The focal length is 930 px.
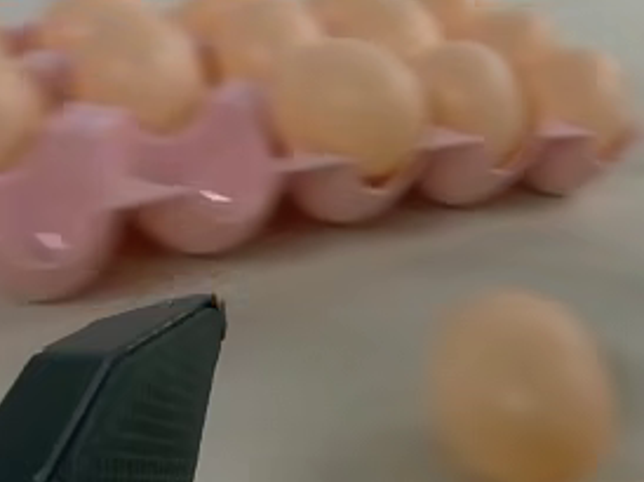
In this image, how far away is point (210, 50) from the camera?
0.987ft

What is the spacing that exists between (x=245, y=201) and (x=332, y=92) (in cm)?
4.3

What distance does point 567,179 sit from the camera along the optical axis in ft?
1.038

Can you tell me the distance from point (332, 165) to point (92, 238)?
6.7 cm

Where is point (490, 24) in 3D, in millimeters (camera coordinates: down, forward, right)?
(-81, 344, 63)

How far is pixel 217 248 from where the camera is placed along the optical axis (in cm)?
27.0

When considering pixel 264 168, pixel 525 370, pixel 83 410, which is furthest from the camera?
pixel 264 168

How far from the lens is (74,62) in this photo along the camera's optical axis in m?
0.295

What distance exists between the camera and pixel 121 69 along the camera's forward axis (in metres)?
0.284

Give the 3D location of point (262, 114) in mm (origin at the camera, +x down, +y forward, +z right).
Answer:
(-37, 283, -17)

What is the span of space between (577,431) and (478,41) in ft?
0.601

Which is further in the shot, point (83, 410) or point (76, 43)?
point (76, 43)

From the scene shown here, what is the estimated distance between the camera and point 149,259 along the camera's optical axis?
273 millimetres

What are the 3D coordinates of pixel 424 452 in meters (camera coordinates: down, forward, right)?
(0.046, 0.202, 0.022)

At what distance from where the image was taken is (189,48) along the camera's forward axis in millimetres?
296

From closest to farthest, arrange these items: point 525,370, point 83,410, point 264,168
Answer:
point 83,410 < point 525,370 < point 264,168

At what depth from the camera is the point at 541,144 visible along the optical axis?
0.981 feet

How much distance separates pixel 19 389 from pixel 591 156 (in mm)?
264

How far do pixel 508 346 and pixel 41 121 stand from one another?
0.489ft

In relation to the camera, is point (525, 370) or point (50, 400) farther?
point (525, 370)

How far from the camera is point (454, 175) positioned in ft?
0.960

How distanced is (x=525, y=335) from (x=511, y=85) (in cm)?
12.5
